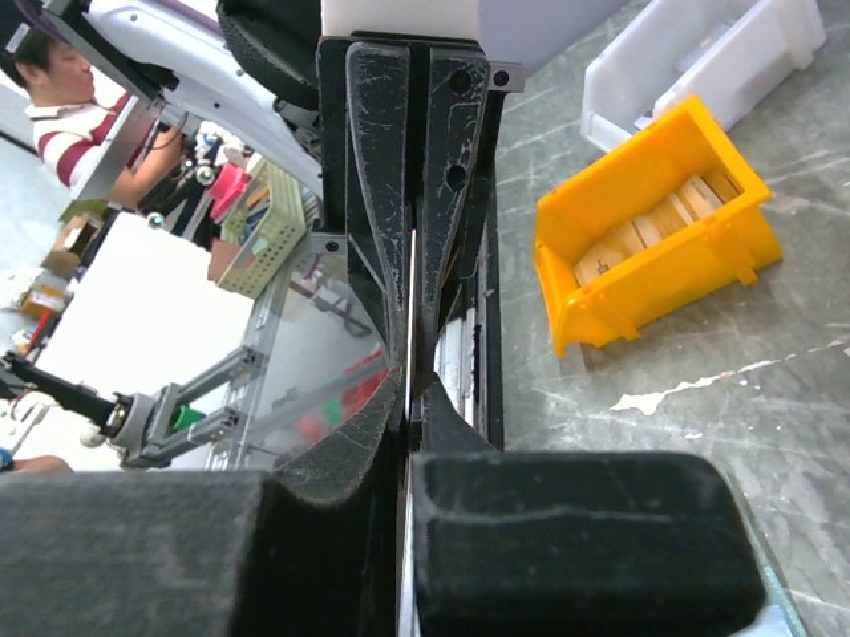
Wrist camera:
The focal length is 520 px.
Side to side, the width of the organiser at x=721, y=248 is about 17.6 centimetres.
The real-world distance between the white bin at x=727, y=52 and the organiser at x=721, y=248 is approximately 16.5 centimetres.
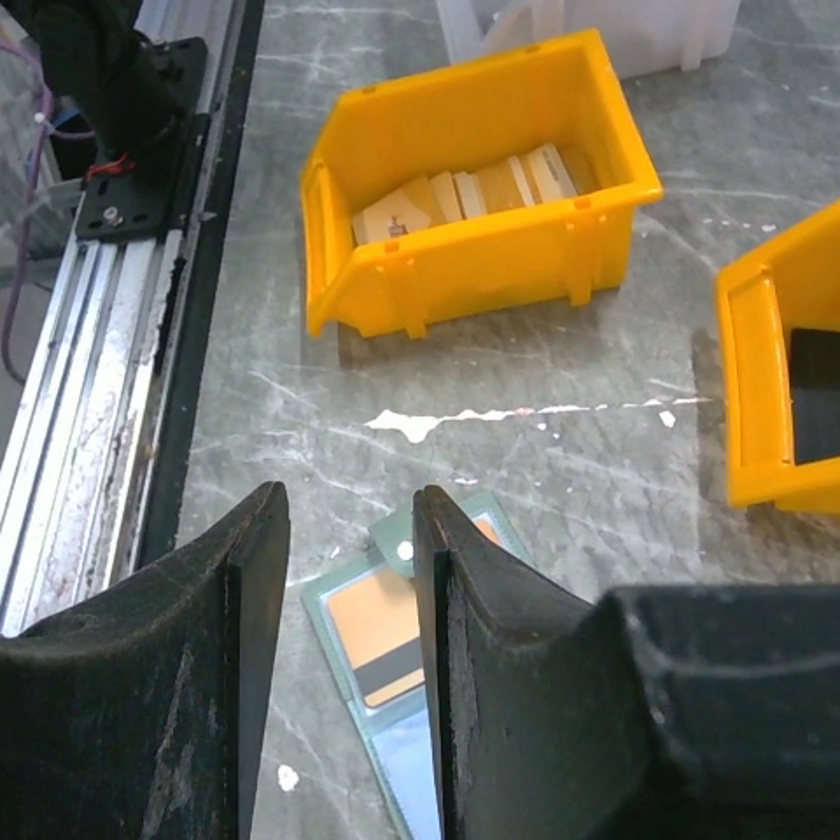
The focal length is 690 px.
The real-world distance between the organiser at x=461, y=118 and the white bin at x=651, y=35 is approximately 13.6 centimetres.
